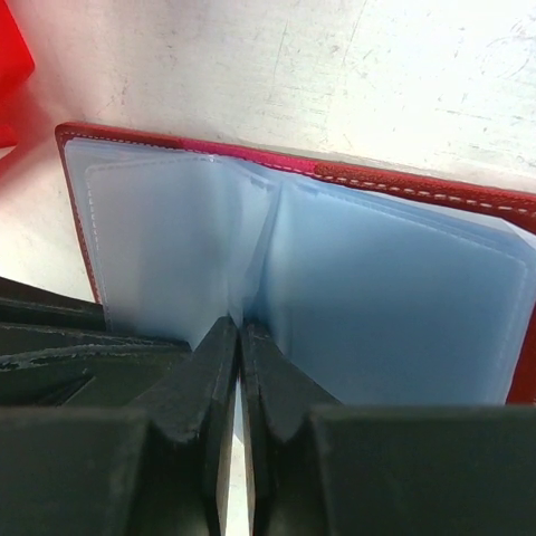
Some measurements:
The gripper tips — how far from the card holder seen at column 389, row 285? 5.6 cm
